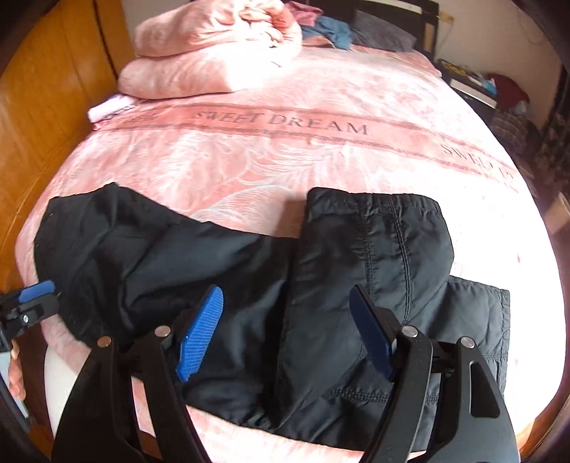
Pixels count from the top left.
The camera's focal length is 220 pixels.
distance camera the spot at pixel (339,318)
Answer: approximately 162 millimetres
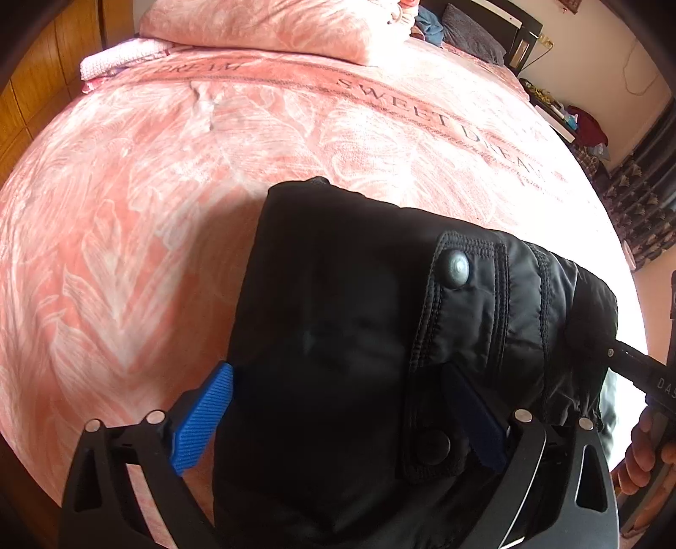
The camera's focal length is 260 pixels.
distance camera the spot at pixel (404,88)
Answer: approximately 363 millimetres
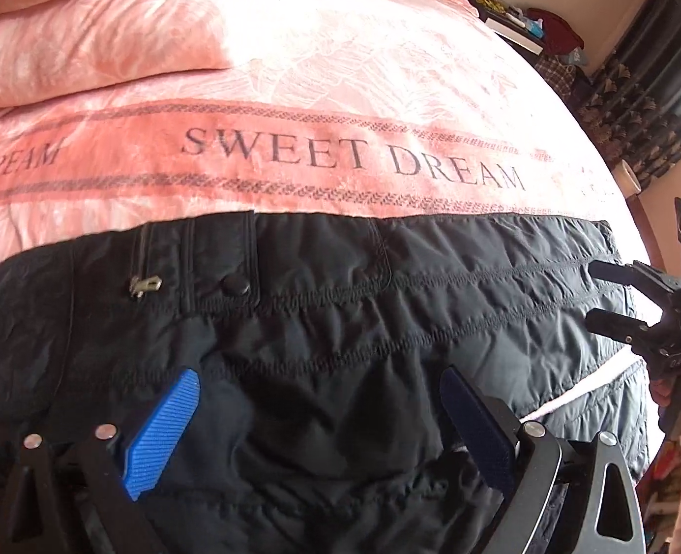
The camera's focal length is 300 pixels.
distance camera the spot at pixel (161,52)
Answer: approximately 241 millimetres
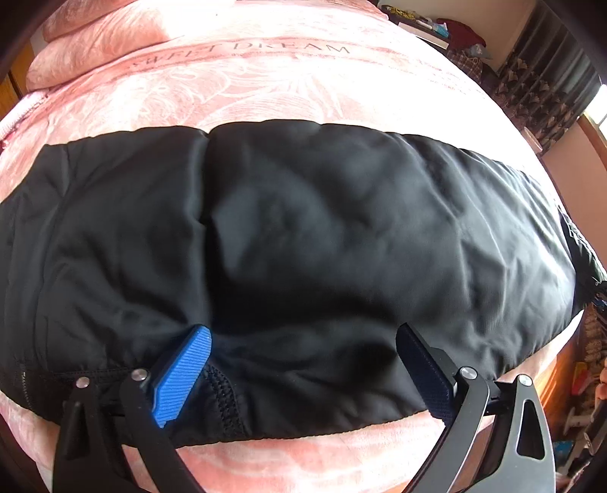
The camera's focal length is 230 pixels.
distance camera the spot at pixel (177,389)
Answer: approximately 67 millimetres
